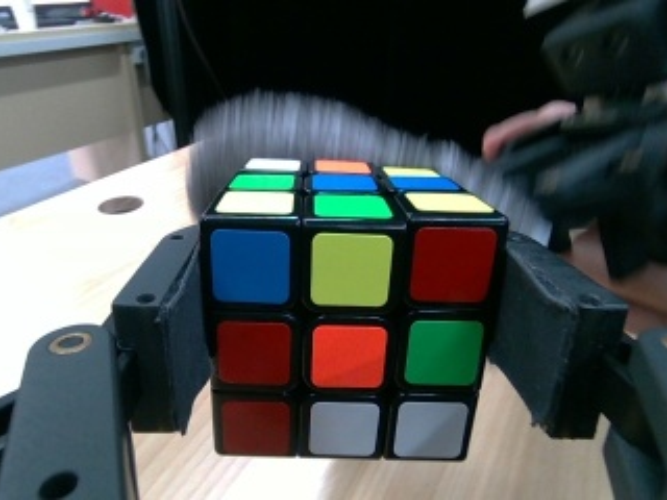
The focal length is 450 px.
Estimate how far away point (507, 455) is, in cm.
23.2
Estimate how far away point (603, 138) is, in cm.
17.2
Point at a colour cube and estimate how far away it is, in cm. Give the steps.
Pixel: (351, 246)
Endpoints: (205, 305), (492, 312)
Span in pixels = √((492 − 205)² + (312 − 305)²) = 287 px
True span ≈ 6.0 cm
Distance from the camera = focal length × true span ÷ span in pixels = 450 × 6.0 ÷ 287 = 9.4 cm
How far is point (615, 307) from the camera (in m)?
0.07
